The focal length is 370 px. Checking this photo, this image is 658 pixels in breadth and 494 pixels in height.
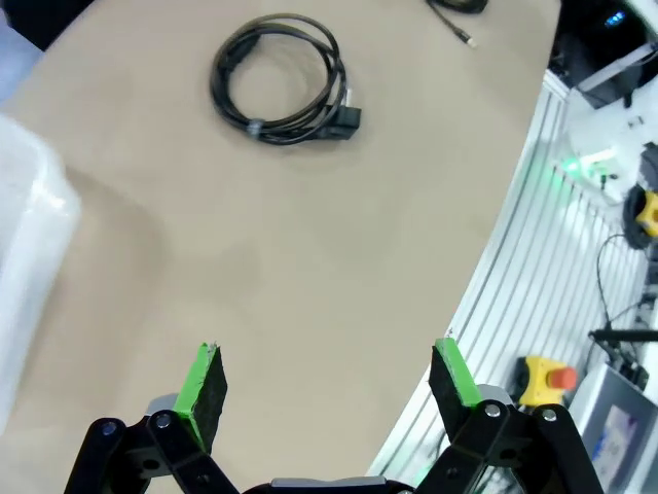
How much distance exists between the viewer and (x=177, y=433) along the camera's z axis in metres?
0.086

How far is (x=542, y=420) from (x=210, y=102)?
0.389 m

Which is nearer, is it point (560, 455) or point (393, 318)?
point (560, 455)

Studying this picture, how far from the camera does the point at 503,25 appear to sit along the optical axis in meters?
0.471

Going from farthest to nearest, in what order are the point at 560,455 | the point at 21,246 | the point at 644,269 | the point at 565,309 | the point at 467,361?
the point at 644,269 > the point at 565,309 > the point at 467,361 > the point at 21,246 > the point at 560,455

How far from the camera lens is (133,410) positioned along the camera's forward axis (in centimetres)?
30.6

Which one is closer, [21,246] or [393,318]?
[21,246]

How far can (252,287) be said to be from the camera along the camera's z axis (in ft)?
1.138

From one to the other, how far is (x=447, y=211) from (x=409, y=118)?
11.6cm

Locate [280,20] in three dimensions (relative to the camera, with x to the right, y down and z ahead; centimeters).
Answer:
(-5.9, -28.3, 39.0)

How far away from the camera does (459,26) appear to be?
0.448 metres

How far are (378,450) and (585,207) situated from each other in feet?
2.106

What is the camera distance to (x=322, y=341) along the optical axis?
35.5 centimetres

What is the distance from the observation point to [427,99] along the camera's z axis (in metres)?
0.415

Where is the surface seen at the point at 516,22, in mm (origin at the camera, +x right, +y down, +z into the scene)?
(314, -385, 481)

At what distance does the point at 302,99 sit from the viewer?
381mm

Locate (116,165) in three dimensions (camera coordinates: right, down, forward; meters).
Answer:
(-0.215, -0.089, 0.331)

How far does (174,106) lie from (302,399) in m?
0.328

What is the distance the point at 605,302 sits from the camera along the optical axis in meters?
0.638

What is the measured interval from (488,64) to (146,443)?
1.832 ft

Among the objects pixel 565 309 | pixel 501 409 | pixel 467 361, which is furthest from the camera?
pixel 565 309

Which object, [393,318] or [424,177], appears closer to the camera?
[393,318]

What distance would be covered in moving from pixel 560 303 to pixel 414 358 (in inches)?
16.44
